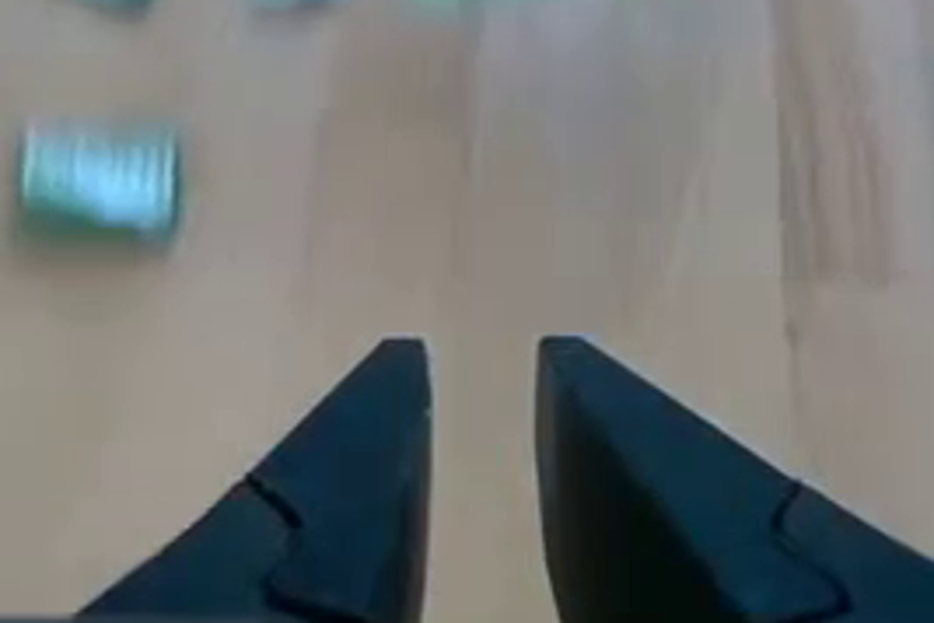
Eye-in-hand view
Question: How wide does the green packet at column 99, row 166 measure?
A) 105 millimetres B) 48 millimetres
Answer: B

